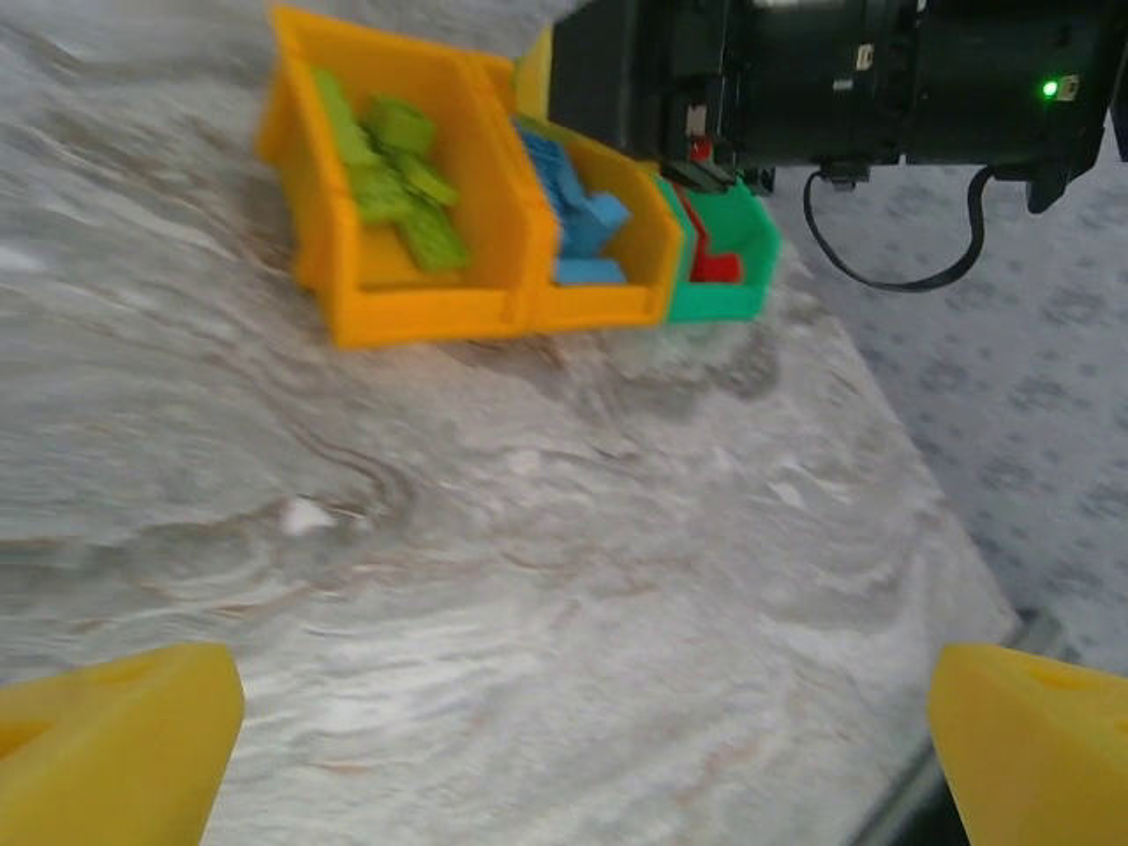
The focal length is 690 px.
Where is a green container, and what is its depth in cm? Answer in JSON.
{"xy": [737, 224], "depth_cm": 57.1}
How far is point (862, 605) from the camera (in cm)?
52.8
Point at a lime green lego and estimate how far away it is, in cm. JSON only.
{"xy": [397, 124], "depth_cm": 41.2}
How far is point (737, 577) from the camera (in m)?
0.467
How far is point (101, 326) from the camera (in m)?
0.316
